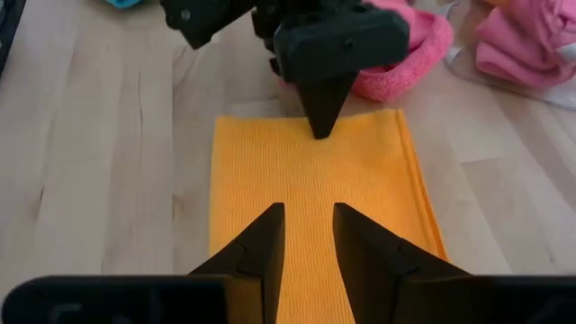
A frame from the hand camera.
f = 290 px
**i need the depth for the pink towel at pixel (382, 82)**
23.8 centimeters

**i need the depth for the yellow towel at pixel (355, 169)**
23.4 centimeters

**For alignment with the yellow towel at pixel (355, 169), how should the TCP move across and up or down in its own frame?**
4.5 centimeters right, 3.1 centimeters down

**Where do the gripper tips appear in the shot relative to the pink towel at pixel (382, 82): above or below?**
below

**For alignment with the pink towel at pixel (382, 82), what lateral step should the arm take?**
6.9 centimeters right

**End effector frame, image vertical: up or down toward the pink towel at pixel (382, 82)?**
up

